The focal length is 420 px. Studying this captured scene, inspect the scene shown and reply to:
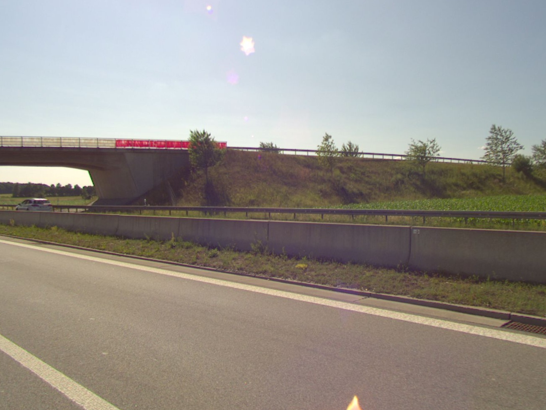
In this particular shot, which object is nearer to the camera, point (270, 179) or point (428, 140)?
point (270, 179)

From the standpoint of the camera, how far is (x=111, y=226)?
48.8ft

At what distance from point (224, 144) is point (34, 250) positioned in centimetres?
4295

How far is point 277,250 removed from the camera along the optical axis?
9.67m

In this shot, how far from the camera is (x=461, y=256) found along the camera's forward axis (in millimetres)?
7165

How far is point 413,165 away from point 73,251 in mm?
58062

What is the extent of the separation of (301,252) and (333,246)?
802mm

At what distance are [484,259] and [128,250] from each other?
9.22 metres

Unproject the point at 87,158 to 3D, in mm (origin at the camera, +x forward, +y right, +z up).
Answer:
(50327, -22354, 5409)

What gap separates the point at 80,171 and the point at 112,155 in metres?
8.03

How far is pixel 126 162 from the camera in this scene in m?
50.5

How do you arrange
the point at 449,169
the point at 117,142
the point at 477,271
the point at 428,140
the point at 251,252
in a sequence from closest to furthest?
the point at 477,271 < the point at 251,252 < the point at 117,142 < the point at 428,140 < the point at 449,169

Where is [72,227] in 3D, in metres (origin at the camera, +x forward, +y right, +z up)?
(16.85, -8.05, -0.87)

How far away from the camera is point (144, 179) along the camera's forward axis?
51.1 m

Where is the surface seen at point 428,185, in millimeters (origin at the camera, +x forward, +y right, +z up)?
(61786, 22756, 2806)

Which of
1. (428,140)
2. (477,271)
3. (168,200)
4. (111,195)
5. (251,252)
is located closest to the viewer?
(477,271)

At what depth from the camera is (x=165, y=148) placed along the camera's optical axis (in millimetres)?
51702

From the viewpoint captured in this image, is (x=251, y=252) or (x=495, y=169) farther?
(x=495, y=169)

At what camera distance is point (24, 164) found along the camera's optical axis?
5234 centimetres

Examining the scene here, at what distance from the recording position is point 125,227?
1427 cm

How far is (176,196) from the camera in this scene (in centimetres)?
4616

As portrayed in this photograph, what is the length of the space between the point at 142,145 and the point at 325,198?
23171 millimetres

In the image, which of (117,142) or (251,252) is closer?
(251,252)
